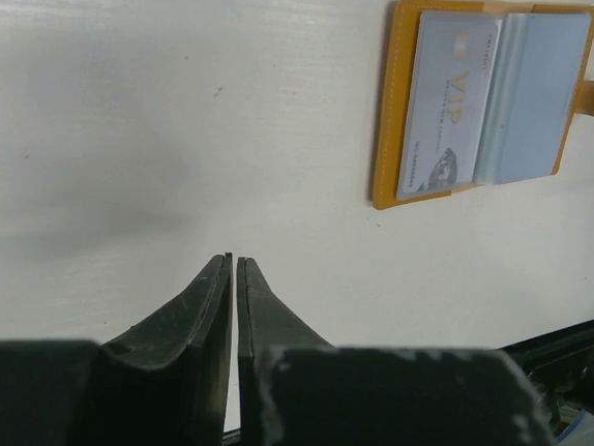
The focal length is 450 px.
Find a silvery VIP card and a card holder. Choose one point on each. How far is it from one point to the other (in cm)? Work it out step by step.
Silvery VIP card: pixel (456, 43), depth ≈ 22.2 cm
Card holder: pixel (487, 90), depth ≈ 24.3 cm
Offset across the image ≈ 3.2 cm
Depth offset = 24.3 - 22.2 = 2.1 cm
Straight-line distance = √(offset across the image² + depth offset²) = √(3.2² + 2.1²) = 3.8 cm
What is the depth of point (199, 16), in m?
0.175
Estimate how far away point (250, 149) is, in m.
0.204
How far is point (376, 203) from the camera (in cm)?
23.7
